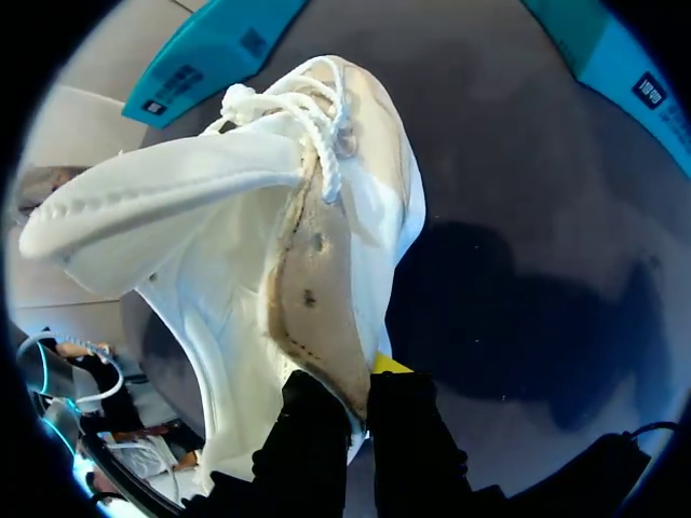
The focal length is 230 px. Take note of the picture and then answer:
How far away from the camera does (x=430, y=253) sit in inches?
6.06

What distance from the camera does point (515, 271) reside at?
0.14 metres

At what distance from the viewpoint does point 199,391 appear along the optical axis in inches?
9.73

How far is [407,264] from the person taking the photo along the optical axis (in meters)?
0.16

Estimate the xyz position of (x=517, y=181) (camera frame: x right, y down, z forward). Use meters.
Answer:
(0.118, -0.063, 0.132)

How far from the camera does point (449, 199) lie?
0.488 ft

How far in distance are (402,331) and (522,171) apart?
0.15 metres

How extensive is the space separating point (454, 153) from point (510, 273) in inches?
3.84

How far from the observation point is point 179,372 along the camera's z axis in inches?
10.44

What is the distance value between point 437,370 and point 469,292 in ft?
0.21

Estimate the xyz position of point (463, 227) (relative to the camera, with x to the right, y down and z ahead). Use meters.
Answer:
(0.073, -0.027, 0.146)

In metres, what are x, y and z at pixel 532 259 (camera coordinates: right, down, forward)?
(0.125, -0.005, 0.130)

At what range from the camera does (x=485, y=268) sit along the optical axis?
0.14m

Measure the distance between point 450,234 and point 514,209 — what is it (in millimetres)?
54

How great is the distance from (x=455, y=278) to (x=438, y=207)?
0.169 feet

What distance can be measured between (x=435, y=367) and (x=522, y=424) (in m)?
0.11

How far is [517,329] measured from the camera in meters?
0.13

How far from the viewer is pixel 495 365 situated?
138 mm
